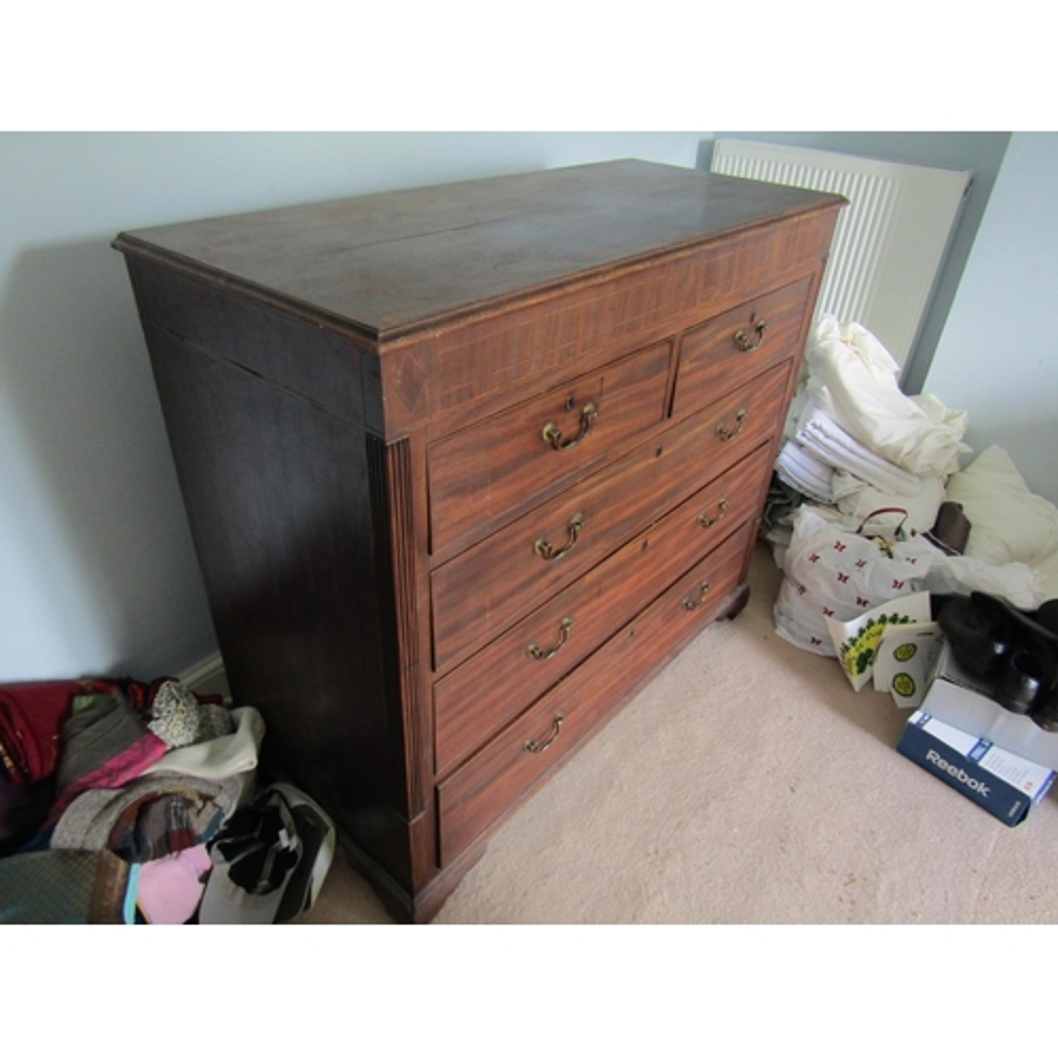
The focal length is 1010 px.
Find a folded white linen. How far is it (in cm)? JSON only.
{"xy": [881, 400], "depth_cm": 271.0}
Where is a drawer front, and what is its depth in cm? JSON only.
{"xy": [593, 517], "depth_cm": 178.5}
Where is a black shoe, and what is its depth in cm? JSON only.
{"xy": [976, 635], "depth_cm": 224.4}
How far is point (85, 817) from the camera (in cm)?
177.2
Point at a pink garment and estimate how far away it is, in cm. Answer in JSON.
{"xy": [113, 771], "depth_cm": 183.0}
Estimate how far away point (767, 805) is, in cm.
216.4
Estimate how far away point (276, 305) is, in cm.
138.3
